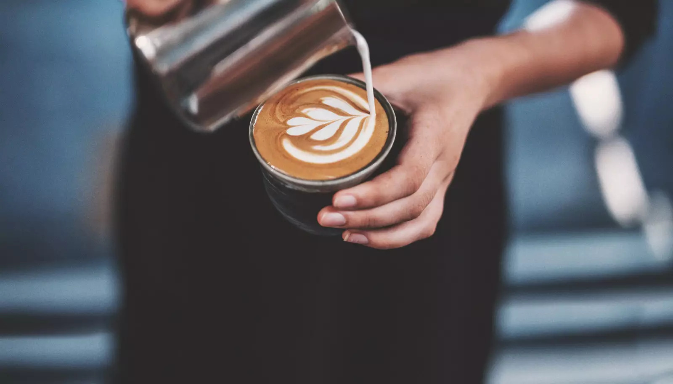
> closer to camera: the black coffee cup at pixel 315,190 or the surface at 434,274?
The black coffee cup at pixel 315,190
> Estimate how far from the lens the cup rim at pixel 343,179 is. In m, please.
~0.385 m
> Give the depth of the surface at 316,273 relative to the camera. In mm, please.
~510 mm
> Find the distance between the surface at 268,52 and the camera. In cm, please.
~34.3 cm
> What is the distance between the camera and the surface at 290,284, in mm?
~524 mm
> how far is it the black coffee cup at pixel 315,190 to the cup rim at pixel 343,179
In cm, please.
~1.7 cm
